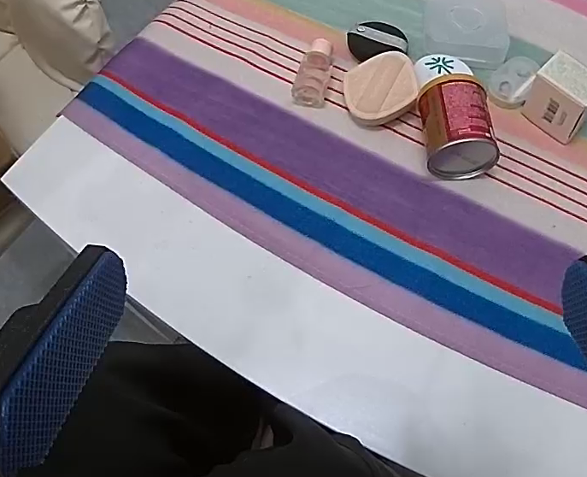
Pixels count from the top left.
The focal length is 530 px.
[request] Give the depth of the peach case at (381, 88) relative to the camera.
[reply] It's 16.1 in away.
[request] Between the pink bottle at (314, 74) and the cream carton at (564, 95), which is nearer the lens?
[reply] The cream carton sits closer.
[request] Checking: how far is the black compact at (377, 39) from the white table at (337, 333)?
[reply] They're about 10.2 in apart.
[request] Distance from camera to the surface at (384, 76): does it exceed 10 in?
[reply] Yep.
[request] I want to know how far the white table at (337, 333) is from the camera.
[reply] It's about 13.9 in away.
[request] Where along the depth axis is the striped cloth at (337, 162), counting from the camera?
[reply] Approximately 16.0 in.
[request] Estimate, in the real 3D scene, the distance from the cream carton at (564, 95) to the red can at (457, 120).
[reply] Somewhere around 3.9 in.
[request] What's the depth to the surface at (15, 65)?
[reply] Roughly 21.4 in from the viewpoint.
